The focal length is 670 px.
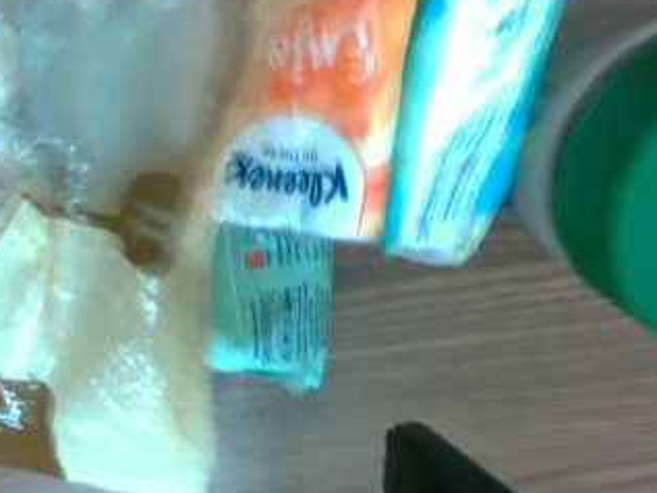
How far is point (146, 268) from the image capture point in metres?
0.154

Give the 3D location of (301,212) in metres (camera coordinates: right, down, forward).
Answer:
(-0.007, -0.008, 0.161)

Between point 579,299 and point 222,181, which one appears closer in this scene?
point 222,181

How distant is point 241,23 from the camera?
5.72 inches

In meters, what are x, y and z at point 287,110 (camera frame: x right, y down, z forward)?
(-0.010, -0.031, 0.152)

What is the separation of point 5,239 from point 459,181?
0.109 metres

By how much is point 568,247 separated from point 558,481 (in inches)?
5.95

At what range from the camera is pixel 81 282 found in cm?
15.3

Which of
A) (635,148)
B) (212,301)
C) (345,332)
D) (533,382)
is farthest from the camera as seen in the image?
(533,382)

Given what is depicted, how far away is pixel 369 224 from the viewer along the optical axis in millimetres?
163

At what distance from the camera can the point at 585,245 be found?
0.148 m

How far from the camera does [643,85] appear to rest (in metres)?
0.137

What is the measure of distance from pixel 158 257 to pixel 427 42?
0.078 m

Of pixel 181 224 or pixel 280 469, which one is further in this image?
pixel 280 469

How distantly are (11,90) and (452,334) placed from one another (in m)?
0.164

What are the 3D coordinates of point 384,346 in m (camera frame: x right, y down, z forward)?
(0.018, 0.034, 0.240)

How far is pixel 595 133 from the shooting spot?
0.468 ft

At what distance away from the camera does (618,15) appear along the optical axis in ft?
0.687

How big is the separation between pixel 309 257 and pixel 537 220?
5.8 centimetres

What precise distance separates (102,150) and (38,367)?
58 millimetres

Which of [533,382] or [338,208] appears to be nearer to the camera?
[338,208]

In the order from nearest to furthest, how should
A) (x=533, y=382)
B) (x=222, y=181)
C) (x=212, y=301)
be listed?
(x=222, y=181), (x=212, y=301), (x=533, y=382)

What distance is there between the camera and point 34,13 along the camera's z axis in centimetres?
13.8
